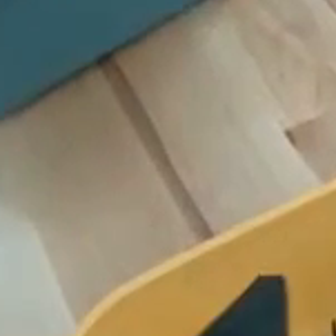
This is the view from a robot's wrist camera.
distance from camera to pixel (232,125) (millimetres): 251
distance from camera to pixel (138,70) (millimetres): 272
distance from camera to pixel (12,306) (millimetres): 231
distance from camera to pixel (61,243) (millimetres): 239
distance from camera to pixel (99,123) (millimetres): 262
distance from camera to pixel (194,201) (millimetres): 238
